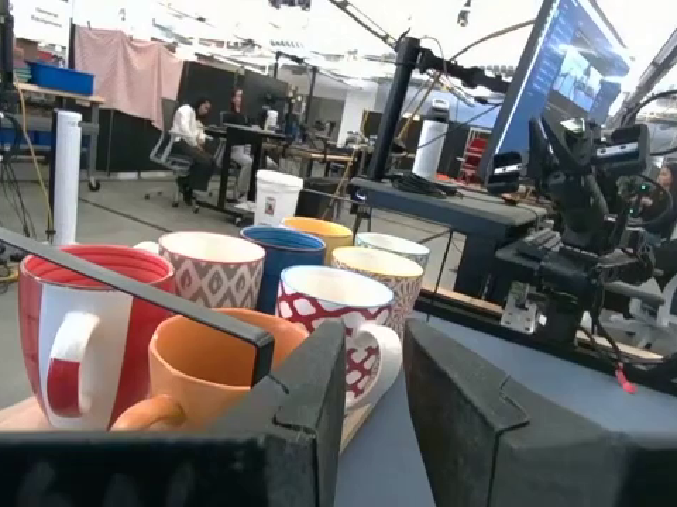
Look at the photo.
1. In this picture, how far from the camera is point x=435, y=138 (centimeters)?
142 cm
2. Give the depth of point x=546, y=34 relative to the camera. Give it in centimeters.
89 cm
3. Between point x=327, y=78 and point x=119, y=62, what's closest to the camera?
point x=119, y=62
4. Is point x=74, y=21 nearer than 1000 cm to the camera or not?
yes
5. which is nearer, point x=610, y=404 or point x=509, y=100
point x=610, y=404
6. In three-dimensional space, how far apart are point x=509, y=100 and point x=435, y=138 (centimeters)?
52 cm
